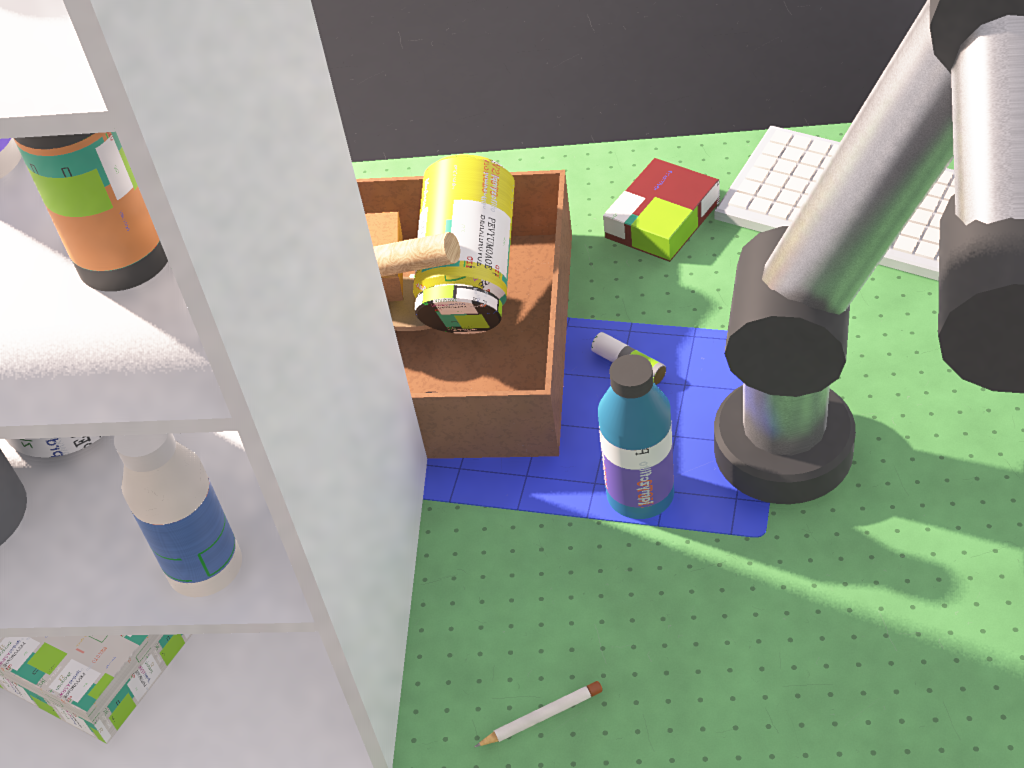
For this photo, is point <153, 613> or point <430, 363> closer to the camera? point <153, 613>
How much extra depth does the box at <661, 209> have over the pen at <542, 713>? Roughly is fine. 294 mm
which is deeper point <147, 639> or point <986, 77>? point <147, 639>
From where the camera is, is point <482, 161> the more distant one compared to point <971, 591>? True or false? true
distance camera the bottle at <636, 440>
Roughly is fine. 998 mm
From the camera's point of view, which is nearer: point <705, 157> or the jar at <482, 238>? the jar at <482, 238>
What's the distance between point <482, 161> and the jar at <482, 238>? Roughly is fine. 69 mm
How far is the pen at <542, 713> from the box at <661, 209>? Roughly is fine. 493 mm
